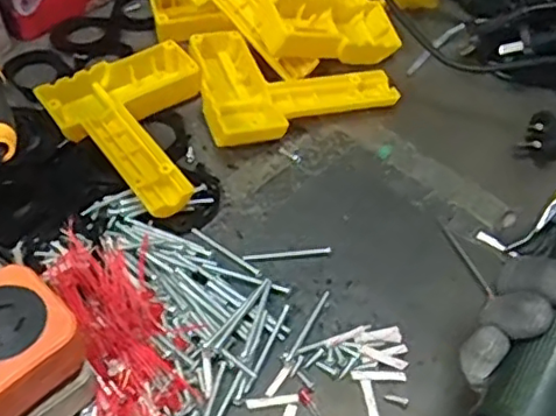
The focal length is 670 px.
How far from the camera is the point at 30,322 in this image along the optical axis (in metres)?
0.315

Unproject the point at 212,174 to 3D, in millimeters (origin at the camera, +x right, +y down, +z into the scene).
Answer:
(-47, -24, 477)

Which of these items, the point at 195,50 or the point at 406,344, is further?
the point at 195,50

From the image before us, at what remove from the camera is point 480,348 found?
0.984ft

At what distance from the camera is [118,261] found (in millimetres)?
400

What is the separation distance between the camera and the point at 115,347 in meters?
0.361

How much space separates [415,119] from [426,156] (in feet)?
0.141

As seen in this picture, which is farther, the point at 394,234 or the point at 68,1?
the point at 68,1

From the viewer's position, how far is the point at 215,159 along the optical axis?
0.485m

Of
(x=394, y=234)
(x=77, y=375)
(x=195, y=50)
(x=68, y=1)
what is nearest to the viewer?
(x=77, y=375)

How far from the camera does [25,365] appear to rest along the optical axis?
302 mm

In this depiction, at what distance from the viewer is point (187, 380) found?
368mm

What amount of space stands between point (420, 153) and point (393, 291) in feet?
0.406

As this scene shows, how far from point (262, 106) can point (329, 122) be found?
52mm

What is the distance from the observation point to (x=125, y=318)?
1.217 feet

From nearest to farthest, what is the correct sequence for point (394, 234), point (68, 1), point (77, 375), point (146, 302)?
point (77, 375) < point (146, 302) < point (394, 234) < point (68, 1)

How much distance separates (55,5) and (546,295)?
0.459 metres

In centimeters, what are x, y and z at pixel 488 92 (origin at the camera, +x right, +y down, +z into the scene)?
(17.1, -9.3, 55.3)

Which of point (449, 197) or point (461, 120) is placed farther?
point (461, 120)

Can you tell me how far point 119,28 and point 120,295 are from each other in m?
0.284

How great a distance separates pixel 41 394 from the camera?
314 millimetres

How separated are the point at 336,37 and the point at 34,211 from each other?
26.3 centimetres

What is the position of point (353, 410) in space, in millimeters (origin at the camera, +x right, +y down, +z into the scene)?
(42, 112, 369)
